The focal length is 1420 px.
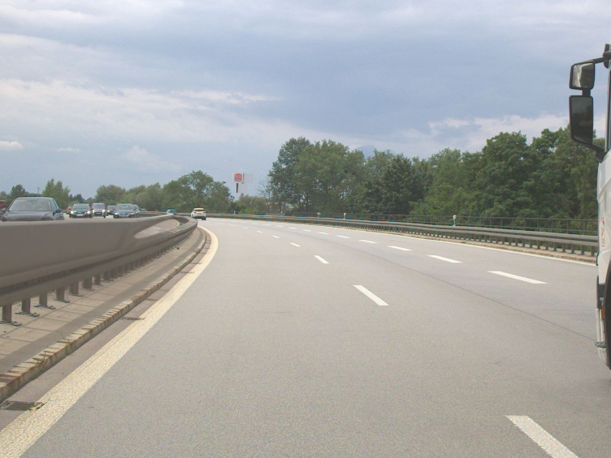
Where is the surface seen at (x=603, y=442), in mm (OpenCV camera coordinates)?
(1950, 1390, 9297)

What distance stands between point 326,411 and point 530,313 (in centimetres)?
1027

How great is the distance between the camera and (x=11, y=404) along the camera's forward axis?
10.8 m

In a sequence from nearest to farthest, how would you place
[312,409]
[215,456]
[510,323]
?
[215,456], [312,409], [510,323]

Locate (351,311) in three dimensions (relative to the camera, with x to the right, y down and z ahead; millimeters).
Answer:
(682, 1201, 20816)

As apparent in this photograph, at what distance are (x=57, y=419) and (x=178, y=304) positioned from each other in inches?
461

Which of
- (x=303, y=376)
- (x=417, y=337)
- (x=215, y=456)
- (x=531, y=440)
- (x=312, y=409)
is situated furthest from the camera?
(x=417, y=337)

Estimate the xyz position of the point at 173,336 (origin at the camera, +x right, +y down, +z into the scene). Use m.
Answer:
(-1.55, 1.25, 16.58)

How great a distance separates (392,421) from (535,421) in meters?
1.03

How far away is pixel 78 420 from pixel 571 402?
12.7 ft

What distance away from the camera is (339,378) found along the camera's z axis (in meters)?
12.6

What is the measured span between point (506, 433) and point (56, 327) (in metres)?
7.71

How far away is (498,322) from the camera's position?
1883 centimetres

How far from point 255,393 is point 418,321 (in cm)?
777

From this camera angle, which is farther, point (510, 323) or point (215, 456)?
point (510, 323)

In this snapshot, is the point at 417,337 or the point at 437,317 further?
the point at 437,317

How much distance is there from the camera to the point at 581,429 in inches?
389

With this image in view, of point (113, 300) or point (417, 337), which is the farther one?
point (113, 300)

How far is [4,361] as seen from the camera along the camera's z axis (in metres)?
12.7

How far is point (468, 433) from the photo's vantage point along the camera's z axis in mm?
9604

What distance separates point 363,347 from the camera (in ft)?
50.7

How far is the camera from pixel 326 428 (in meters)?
9.80

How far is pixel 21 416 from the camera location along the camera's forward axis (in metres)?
10.3
